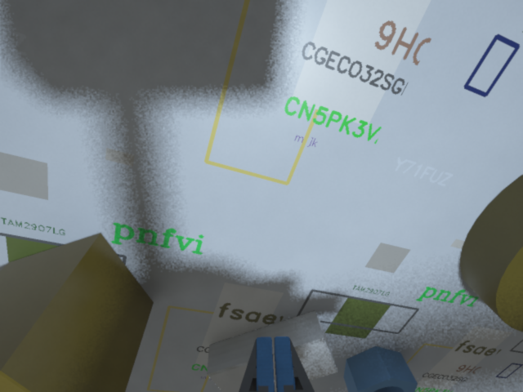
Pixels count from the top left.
- Give the vertical distance between the gripper's pointing direction and the block near (240, 346) in the hand-mounted camera view.
- 4.2 cm down.
- Which is in closer range of the fingertips, the nut near (378, 371) or the block near (70, 320)?
- The block.
- What's the straight-line gap from fingertip to the surface at (196, 86)?
- About 10.6 cm.
- Side offset from my fingertips to the block near (240, 346)?
- 1.6 cm left.
- Is my end effector aligned on the surface at (347, 233) inside 3 cm? Reply YES or NO.
- NO.
- What horizontal-and-vertical displacement aligns the gripper with the surface at (353, 227)?
- 4.1 cm right, then 3.2 cm up.
- I need the approach-axis distance from the fingertips to the block near (240, 346).
- About 2.8 cm.
